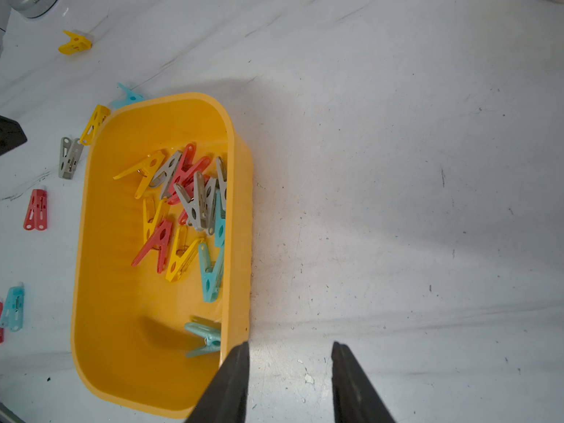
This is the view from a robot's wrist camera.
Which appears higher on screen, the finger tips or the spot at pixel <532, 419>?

the finger tips

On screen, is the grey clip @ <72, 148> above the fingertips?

yes

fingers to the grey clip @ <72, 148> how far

41.6cm

